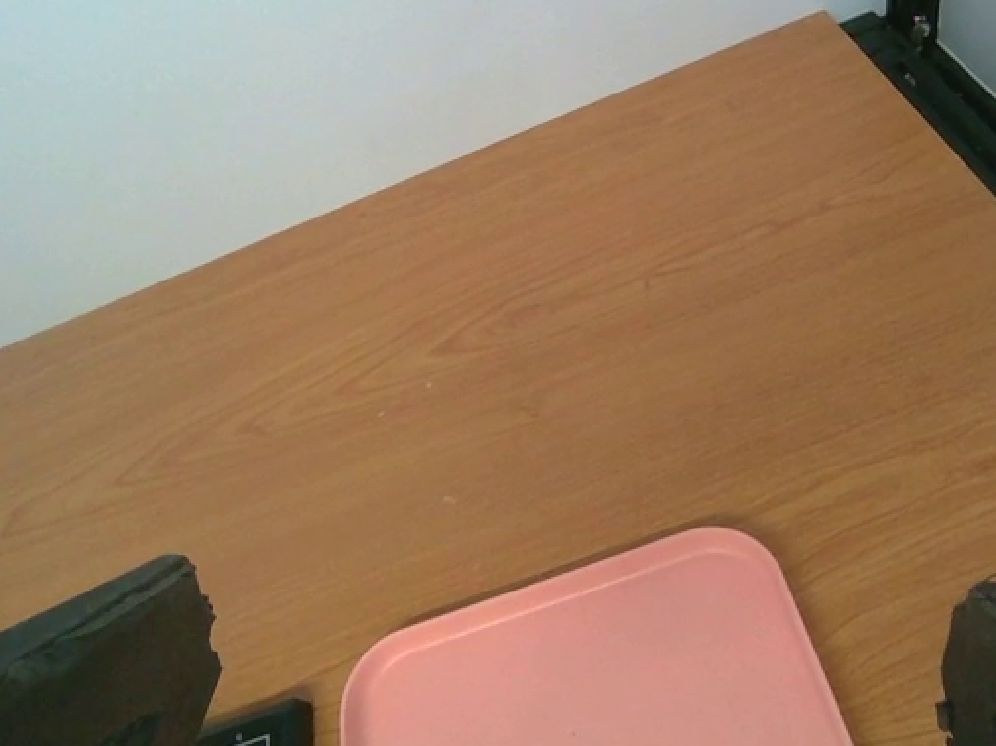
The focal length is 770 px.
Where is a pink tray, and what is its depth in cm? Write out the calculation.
Location: (646, 680)
Edges: (353, 672), (821, 672)
Size in the image = 821 − 353 = 468 px
Actual size ≈ 22.2 cm
Depth = focal length × actual size / size in the image = 770 × 22.2 / 468 = 36.5 cm
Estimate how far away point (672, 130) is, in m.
0.570
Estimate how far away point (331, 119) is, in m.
0.579
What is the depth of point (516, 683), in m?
0.362
